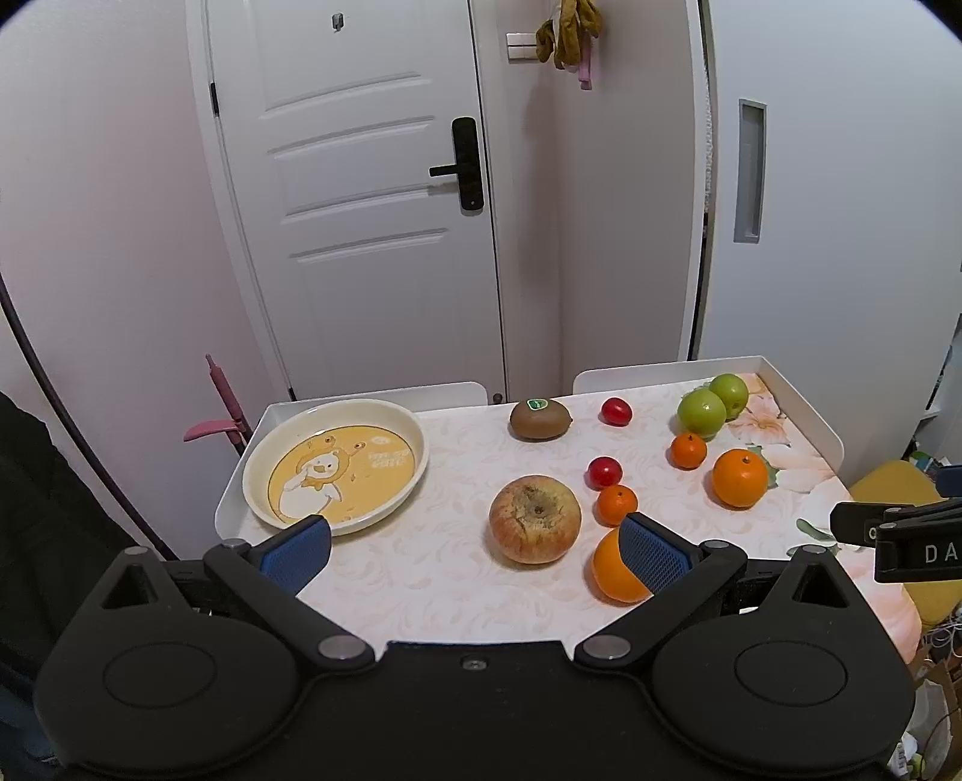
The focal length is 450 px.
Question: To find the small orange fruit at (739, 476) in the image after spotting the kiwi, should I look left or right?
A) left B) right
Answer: B)

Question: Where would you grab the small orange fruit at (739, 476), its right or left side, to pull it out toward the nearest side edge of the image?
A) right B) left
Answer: A)

